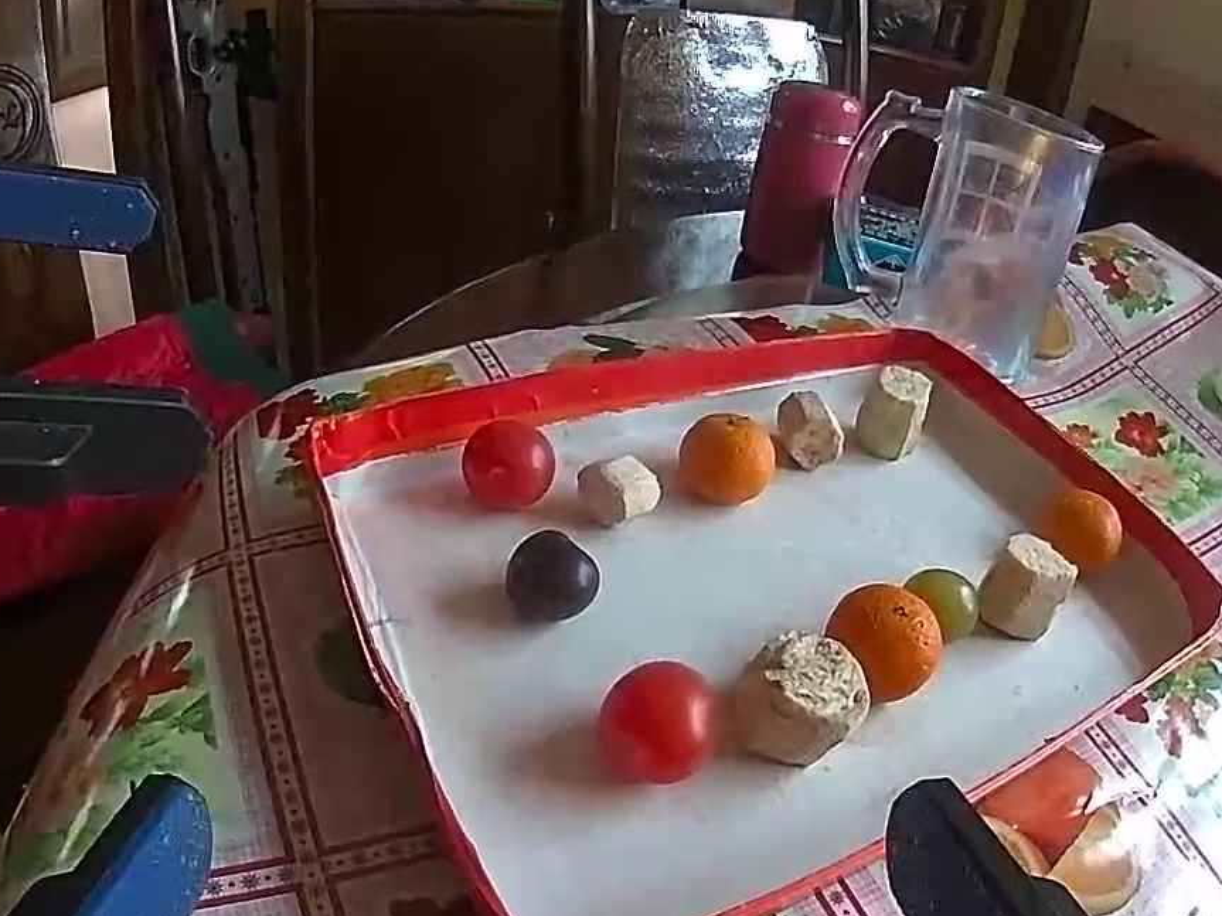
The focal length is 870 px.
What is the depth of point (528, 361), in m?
0.39
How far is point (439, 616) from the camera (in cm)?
26.5
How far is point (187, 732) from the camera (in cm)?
22.5
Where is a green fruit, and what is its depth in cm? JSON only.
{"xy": [943, 602], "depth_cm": 25.9}
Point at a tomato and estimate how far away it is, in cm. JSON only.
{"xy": [660, 722], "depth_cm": 21.1}
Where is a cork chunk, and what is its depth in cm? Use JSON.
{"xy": [802, 698], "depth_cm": 21.9}
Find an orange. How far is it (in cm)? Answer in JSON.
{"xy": [887, 642], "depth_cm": 23.7}
